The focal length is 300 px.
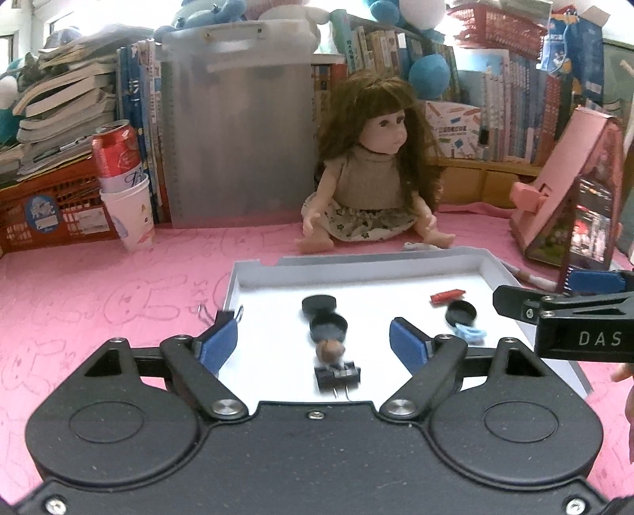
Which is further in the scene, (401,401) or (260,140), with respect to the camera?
(260,140)

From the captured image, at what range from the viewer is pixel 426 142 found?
37.6cm

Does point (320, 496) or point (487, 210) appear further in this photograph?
point (487, 210)

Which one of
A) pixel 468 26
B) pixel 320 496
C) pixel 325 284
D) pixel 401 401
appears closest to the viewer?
pixel 320 496

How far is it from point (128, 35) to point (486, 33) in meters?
0.617

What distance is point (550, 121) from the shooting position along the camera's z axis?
0.464 metres

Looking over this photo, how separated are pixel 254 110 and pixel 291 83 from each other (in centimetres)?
6.7

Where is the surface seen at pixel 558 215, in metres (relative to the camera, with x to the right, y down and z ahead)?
(0.339, -0.047, 0.309)

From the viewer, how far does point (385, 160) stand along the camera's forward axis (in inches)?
14.55

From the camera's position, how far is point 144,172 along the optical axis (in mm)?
390

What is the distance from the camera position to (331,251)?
382mm

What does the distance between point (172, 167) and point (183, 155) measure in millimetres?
25

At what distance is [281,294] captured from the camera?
30.6 centimetres

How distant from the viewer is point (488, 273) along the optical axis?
32.1 cm

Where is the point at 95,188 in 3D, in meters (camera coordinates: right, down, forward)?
(-0.349, -0.097, 0.367)

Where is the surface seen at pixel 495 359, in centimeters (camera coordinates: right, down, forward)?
(5.6, 3.4, 7.5)

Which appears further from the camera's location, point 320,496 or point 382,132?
point 382,132

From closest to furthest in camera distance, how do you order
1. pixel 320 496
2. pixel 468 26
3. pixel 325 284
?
pixel 320 496
pixel 325 284
pixel 468 26

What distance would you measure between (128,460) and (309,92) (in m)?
0.449

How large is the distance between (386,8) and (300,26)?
0.484ft

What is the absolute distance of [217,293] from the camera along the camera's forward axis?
1.018ft

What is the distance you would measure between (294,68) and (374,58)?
5.92 inches

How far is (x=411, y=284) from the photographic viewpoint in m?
0.323
